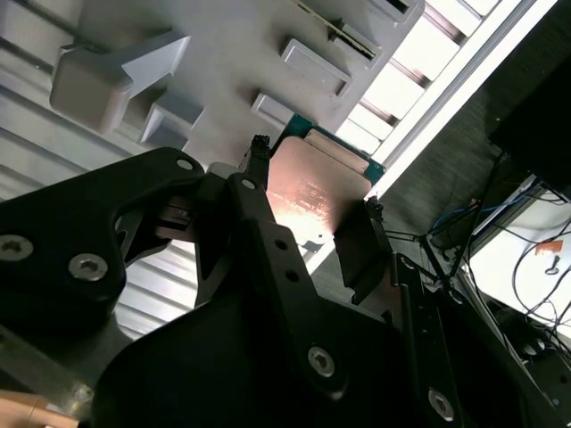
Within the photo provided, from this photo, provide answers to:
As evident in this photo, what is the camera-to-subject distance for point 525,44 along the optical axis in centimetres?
104.2

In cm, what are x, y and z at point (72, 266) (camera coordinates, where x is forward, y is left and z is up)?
(6.2, 3.7, -0.9)

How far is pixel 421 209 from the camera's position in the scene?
1376mm

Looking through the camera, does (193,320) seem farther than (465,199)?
No

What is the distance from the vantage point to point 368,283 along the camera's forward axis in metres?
0.126

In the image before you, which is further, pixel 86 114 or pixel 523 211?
pixel 523 211

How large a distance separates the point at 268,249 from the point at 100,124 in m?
0.130

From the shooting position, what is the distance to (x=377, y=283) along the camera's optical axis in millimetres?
119

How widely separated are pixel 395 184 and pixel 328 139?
4.095 ft

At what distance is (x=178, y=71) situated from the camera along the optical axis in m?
0.287

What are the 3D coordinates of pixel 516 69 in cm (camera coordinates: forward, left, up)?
(107.8, -71.5, 44.2)

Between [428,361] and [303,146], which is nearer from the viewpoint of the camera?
[428,361]

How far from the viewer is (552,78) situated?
107.0 centimetres

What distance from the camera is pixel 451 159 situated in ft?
4.117

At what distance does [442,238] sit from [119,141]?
1330 millimetres

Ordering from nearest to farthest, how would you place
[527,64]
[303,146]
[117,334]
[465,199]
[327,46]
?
1. [117,334]
2. [303,146]
3. [327,46]
4. [527,64]
5. [465,199]

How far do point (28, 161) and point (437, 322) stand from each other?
1.265 ft

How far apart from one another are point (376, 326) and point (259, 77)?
247mm

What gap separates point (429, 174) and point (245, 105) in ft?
3.749

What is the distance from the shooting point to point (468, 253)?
1.308 meters

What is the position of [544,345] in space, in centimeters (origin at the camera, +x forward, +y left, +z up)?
(164.4, -122.5, -62.6)

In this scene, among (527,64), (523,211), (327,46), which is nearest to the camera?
(327,46)

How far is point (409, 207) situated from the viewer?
1.373 metres
